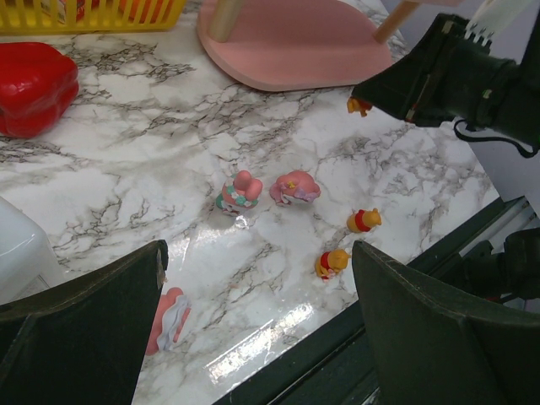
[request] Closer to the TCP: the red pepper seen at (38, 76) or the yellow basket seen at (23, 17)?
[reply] red pepper
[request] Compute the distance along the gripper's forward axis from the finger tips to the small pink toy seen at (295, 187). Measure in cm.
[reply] 18.6
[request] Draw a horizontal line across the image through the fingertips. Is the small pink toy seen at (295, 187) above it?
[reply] yes
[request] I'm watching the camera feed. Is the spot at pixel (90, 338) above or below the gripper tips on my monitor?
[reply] below
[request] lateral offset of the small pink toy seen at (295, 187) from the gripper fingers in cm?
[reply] right by 3.4
